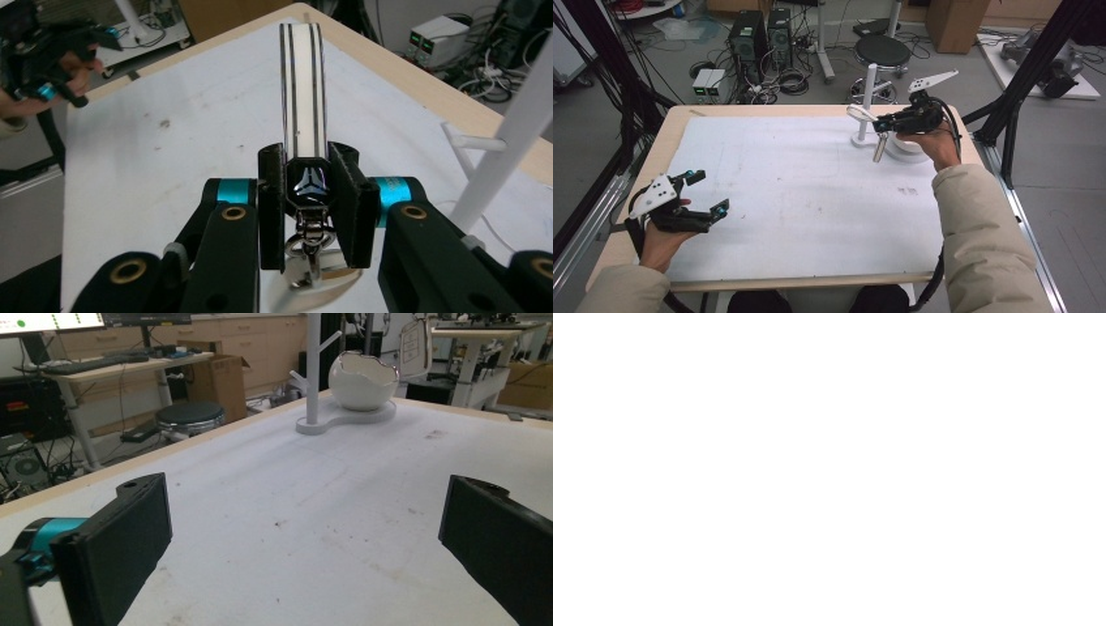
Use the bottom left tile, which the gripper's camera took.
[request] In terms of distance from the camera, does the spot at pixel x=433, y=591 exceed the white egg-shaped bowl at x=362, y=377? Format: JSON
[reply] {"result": false}
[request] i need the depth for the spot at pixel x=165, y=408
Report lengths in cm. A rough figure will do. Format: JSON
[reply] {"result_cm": 134}
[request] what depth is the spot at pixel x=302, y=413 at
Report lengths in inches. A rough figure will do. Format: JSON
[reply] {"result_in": 24}
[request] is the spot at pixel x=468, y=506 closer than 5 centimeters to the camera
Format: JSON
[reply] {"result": false}
